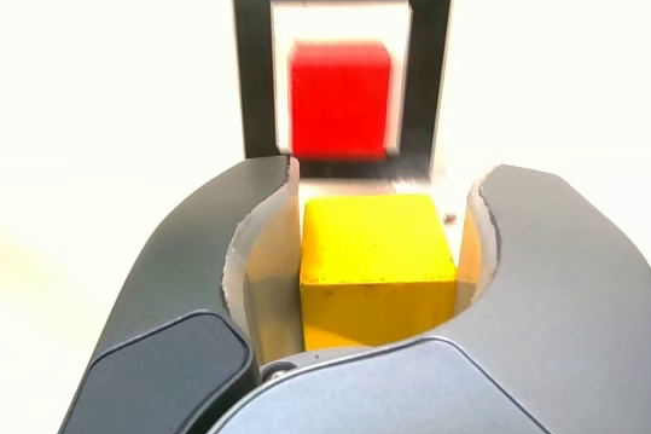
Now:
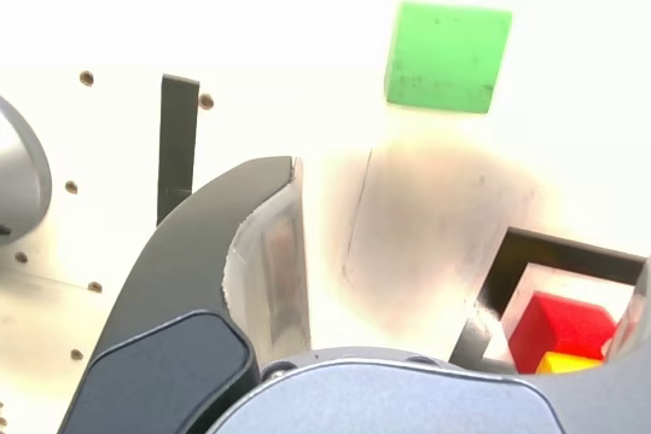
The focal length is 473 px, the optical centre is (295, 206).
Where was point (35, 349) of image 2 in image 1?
out of view
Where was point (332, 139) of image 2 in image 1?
out of view
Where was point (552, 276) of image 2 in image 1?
[305, 11]
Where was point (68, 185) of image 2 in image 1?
out of view
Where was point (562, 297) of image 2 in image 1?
[327, 39]
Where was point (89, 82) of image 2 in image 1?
out of view
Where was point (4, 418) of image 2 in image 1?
out of view
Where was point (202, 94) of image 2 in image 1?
out of view
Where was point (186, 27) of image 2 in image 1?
out of view
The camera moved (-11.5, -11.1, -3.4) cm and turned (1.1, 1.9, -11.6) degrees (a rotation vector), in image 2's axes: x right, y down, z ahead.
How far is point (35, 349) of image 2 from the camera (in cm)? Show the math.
Same point in image 1: out of view, so can't triangulate
Depth ≈ 32.8 cm
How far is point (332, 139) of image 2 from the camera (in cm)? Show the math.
Same point in image 1: out of view, so can't triangulate
Depth ≈ 22.5 cm
